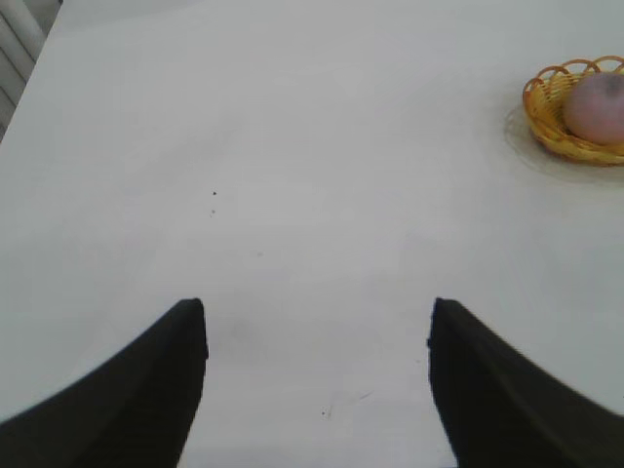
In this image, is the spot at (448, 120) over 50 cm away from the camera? No.
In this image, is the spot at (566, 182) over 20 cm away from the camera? Yes.
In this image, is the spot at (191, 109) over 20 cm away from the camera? Yes.
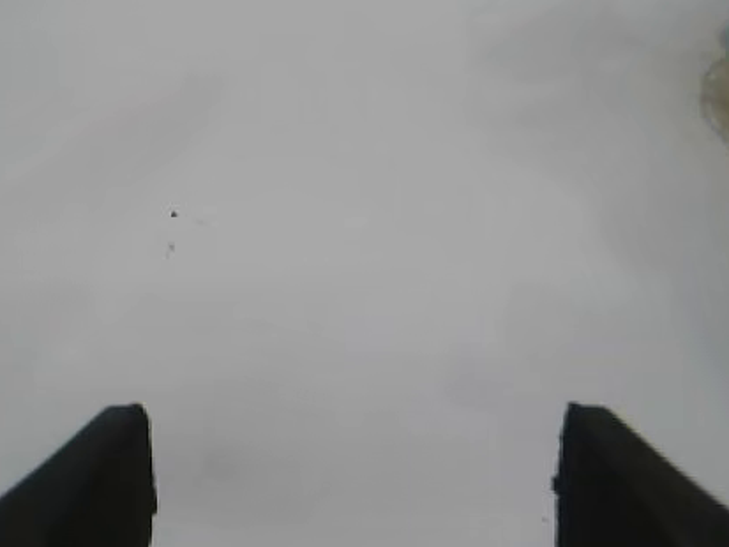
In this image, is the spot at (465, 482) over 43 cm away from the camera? No.
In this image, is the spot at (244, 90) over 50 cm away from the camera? No.
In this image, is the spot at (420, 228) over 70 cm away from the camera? No.
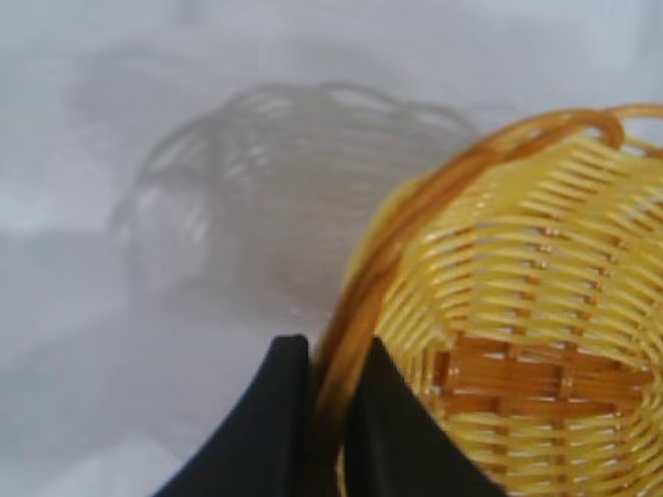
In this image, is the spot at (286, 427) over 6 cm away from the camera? Yes.
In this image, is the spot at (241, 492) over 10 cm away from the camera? No.
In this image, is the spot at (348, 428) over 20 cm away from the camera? No.
